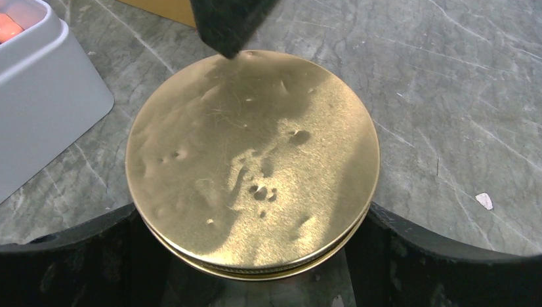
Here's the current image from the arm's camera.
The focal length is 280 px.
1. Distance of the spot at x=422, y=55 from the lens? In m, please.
0.220
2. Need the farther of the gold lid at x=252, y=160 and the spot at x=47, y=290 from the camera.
gold lid at x=252, y=160
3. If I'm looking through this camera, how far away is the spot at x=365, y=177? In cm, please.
8.5
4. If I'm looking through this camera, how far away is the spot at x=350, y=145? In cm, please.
9.0
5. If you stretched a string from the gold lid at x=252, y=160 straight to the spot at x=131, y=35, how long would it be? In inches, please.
7.3
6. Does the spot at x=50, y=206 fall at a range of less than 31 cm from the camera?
Yes
